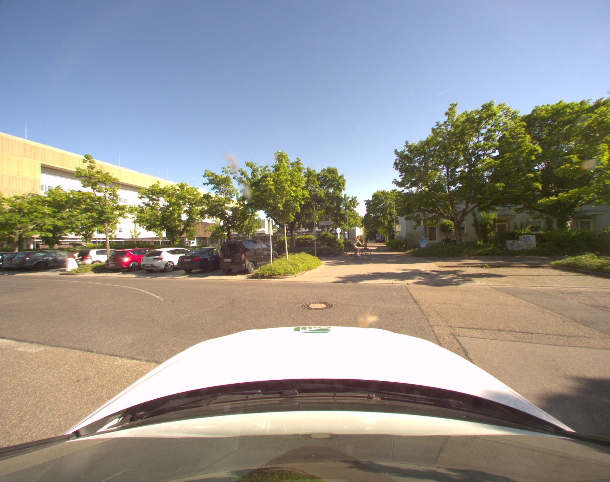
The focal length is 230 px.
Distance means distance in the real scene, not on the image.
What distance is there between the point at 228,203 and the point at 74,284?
49.1 feet

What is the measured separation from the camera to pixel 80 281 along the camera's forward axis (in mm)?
11601

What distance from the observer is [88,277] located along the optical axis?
13.1m

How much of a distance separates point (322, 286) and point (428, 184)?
14405mm

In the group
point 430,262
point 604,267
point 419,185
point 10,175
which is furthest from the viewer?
point 10,175

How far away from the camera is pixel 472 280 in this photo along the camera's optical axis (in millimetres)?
8374

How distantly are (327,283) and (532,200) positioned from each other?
57.7 ft

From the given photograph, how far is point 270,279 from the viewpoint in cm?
1019

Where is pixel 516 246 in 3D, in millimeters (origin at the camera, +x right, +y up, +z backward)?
(14341, -479, -15819)

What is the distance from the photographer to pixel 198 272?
43.6 ft

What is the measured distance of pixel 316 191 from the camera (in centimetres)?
1905

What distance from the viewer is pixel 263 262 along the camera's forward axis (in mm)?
13180

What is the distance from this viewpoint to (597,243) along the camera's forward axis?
558 inches

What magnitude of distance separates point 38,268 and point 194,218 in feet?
41.2

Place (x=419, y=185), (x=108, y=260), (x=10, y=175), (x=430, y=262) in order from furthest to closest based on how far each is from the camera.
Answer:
(x=10, y=175) > (x=419, y=185) > (x=108, y=260) > (x=430, y=262)

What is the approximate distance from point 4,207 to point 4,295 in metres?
19.0

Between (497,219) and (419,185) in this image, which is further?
(497,219)

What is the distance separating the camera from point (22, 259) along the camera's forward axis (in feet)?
55.7

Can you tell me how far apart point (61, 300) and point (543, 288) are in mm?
14681

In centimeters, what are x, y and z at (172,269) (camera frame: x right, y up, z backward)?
(-848, -182, -1417)

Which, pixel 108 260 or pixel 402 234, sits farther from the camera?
pixel 402 234

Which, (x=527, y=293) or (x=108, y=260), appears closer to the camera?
(x=527, y=293)

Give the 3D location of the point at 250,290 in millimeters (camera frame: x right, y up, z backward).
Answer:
(-2019, -1701, -7797)
